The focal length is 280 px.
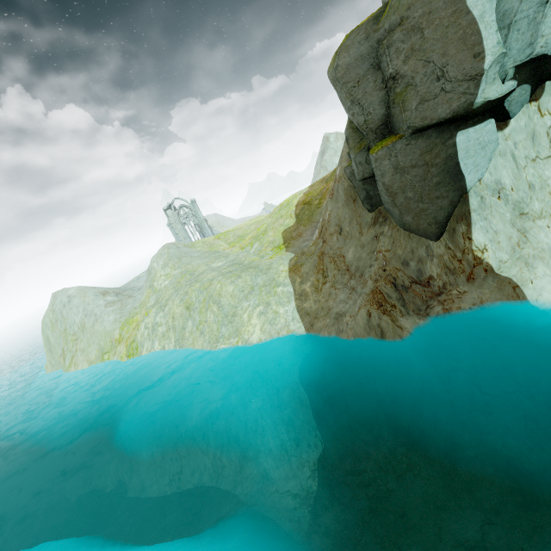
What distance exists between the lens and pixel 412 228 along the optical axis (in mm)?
14000

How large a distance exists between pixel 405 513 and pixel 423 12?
2010 centimetres

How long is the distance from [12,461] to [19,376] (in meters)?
31.5

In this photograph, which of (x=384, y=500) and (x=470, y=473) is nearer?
(x=470, y=473)

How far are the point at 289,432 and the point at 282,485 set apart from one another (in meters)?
2.34

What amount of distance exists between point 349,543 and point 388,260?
12522 mm

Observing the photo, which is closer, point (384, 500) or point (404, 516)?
point (404, 516)

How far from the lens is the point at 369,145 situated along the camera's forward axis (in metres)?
13.5

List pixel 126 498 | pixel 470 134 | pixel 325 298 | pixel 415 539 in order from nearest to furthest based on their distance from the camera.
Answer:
pixel 415 539 < pixel 470 134 < pixel 325 298 < pixel 126 498

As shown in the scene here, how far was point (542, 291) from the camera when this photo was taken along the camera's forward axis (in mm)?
11359

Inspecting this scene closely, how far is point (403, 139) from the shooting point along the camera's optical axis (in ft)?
39.3

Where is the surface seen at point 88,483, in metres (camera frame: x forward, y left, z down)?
(23.36, 15.88, 17.63)

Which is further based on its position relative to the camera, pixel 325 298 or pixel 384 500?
pixel 325 298

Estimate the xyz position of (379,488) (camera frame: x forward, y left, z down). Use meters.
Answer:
(12.51, -4.71, 9.67)

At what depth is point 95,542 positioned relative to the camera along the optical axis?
13.6m

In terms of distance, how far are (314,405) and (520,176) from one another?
14.7 metres

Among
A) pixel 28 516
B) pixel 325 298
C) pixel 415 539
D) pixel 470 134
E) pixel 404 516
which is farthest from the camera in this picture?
pixel 28 516

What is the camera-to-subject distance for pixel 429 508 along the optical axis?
1109 centimetres

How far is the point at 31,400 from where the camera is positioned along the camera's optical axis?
35.5 metres

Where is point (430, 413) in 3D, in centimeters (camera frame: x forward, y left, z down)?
(1211, -679, 607)

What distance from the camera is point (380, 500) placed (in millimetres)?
12266

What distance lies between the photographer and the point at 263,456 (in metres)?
15.2

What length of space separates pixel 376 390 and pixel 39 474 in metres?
32.3
